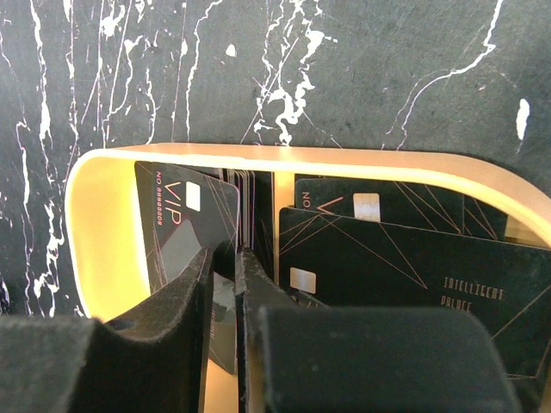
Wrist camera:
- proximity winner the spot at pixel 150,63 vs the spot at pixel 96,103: The spot at pixel 150,63
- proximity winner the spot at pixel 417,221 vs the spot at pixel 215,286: The spot at pixel 417,221
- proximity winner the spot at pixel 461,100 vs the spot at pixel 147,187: The spot at pixel 461,100
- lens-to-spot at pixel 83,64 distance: 21 cm
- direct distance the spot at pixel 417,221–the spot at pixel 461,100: 4 cm
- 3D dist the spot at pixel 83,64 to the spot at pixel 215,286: 15 cm
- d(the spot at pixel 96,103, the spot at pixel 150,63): 5 cm
